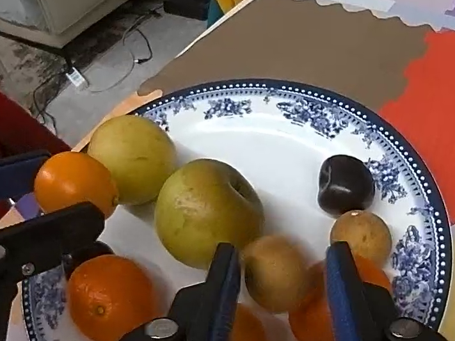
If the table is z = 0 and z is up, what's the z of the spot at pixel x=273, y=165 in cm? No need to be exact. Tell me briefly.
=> It's 0cm up.
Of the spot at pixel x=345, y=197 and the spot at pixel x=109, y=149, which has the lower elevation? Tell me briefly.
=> The spot at pixel x=345, y=197 is lower.
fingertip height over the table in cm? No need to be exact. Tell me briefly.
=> The drop is 5cm.
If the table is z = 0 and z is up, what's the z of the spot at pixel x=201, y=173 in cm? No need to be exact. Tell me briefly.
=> Its height is 5cm.
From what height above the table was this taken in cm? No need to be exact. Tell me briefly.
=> It's 17cm up.
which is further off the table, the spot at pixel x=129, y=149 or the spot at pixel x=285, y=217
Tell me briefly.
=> The spot at pixel x=129, y=149 is higher.
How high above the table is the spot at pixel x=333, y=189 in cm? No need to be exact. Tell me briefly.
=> It's 2cm up.
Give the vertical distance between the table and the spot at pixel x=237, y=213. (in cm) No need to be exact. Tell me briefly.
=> It's 4cm up.
